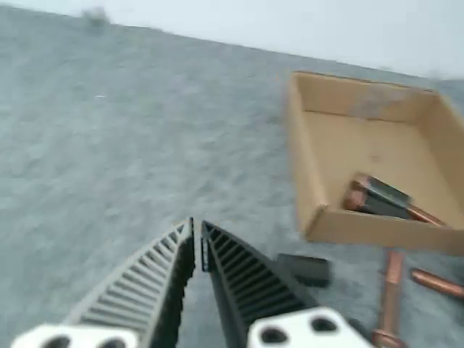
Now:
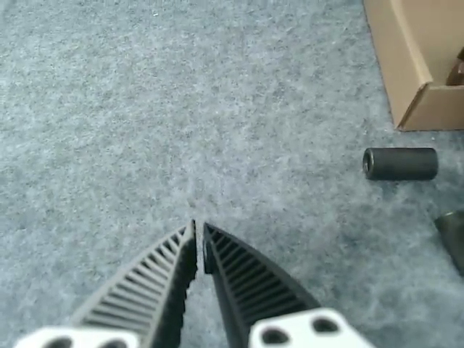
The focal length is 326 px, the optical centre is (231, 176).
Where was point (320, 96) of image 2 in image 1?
[241, 198]
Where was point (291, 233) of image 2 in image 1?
[200, 332]
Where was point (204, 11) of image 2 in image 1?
[147, 103]
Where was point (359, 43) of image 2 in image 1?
[277, 158]
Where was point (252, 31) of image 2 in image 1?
[189, 129]
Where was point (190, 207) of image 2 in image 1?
hidden
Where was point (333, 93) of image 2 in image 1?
[252, 198]
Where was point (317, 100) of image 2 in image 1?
[238, 201]
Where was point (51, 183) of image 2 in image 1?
out of view
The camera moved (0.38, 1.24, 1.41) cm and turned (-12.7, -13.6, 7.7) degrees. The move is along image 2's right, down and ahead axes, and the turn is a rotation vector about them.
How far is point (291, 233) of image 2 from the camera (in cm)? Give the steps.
In image 1: (200, 332)
Lens distortion: small
Without the rotation = (200, 332) rotated by (12.7, 13.6, -7.7) degrees = (293, 249)
Parallax in y = 249 − 233 = 16 px
Pixels from centre = 249 − 176 = 73 px
Depth = (focal length × move down − pixels from centre × move ahead) ÷ parallax = (326 × 1.24 − 73 × 1.41) ÷ 16 = (404.24 − 102.93) ÷ 16 = 301.31 ÷ 16 = 18.8 cm
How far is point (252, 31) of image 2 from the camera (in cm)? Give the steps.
In image 1: (189, 129)
Lens distortion: small
Without the rotation = (189, 129) rotated by (12.7, 13.6, -7.7) degrees = (255, 53)
Parallax in y = 53 − 31 = 22 px
Pixels from centre = 53 − 176 = -123 px
Depth = (focal length × move down − pixels from centre × move ahead) ÷ parallax = (326 × 1.24 − (-123) × 1.41) ÷ 22 = (404.24 − (-173.43)) ÷ 22 = 577.67 ÷ 22 = 26.3 cm
